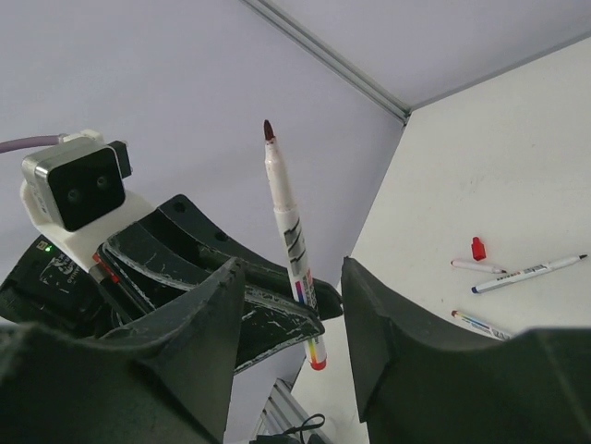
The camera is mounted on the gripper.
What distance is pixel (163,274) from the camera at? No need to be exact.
19cm

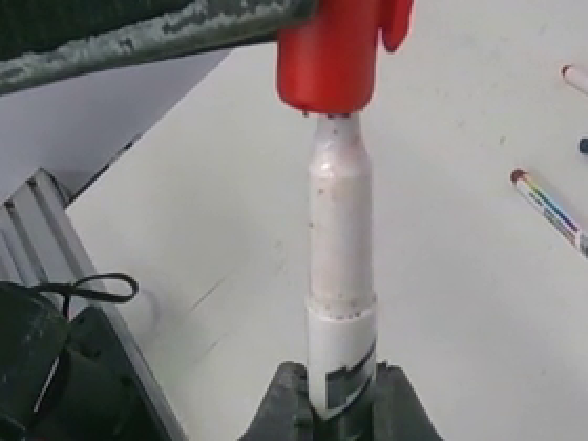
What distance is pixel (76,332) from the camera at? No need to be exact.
61cm

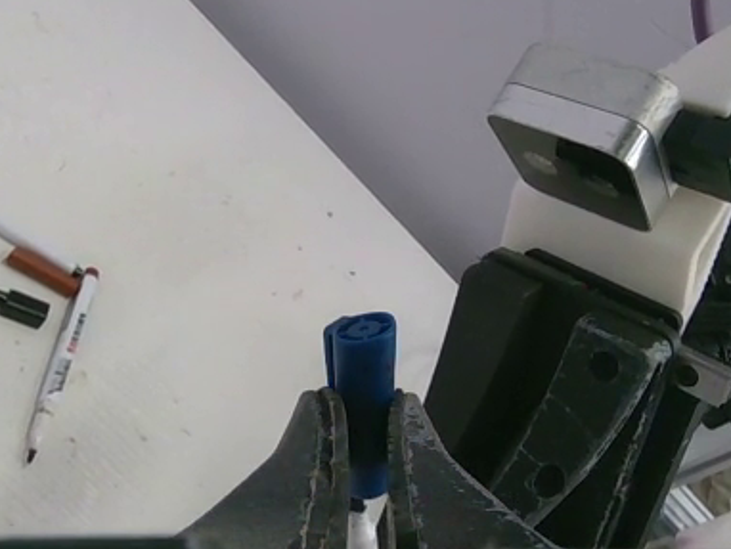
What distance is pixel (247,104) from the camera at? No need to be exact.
70cm

